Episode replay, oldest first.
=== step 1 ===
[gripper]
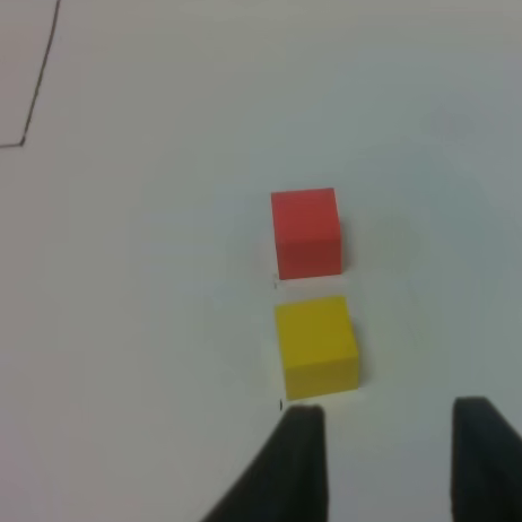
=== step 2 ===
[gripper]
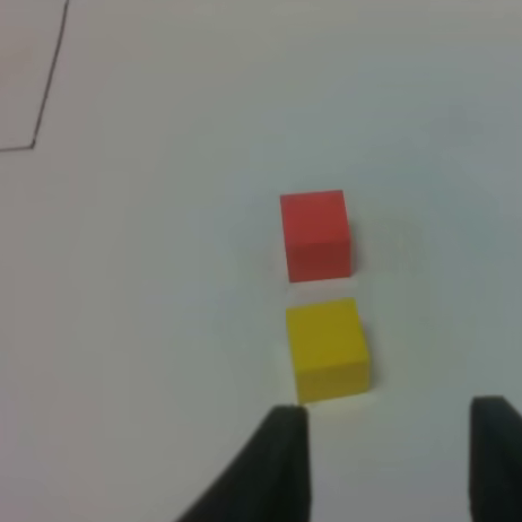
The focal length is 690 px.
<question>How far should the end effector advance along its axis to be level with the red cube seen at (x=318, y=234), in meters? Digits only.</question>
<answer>0.292</answer>
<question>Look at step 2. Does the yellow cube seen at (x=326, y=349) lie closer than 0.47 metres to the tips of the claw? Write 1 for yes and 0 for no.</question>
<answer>1</answer>
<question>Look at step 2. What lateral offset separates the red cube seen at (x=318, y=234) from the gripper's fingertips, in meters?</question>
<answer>left by 0.019</answer>
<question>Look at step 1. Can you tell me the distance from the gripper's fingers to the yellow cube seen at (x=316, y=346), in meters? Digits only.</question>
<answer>0.250</answer>
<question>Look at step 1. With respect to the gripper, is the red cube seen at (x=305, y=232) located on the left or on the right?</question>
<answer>left</answer>
